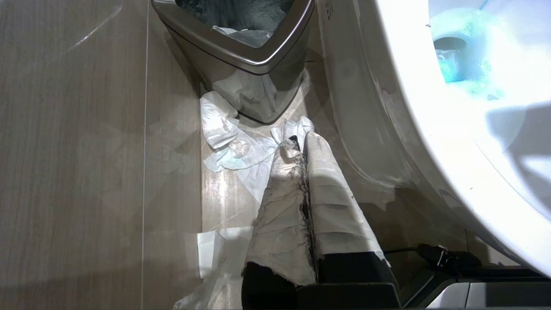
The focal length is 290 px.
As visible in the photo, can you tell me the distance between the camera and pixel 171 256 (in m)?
0.470

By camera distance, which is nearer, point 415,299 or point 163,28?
point 415,299

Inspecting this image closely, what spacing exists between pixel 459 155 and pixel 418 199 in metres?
0.456

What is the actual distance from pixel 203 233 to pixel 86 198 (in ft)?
1.197

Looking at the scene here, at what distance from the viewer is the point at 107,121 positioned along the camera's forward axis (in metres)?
0.323

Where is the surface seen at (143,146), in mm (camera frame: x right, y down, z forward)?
(-188, -12, 406)

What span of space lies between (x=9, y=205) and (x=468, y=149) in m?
0.367

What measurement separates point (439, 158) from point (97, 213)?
0.337 m

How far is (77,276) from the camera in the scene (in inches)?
10.23

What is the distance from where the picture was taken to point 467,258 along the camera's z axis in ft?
1.298

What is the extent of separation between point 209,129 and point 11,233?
479mm

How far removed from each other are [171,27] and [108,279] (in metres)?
0.353

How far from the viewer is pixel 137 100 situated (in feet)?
1.304

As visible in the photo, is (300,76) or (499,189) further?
(300,76)

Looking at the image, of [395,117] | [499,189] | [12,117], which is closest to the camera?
[12,117]

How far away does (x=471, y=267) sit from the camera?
14.31 inches

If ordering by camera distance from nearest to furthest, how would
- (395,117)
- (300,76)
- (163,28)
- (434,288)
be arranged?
(395,117) → (434,288) → (163,28) → (300,76)

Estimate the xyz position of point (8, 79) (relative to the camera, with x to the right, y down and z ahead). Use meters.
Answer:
(-0.196, -0.055, 0.208)

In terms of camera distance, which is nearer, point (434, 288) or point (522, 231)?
point (522, 231)

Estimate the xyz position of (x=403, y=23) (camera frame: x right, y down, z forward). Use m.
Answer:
(0.129, -0.132, 0.287)

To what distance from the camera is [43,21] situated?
244mm

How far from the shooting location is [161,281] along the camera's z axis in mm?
430

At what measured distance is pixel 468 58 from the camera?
17.86 inches
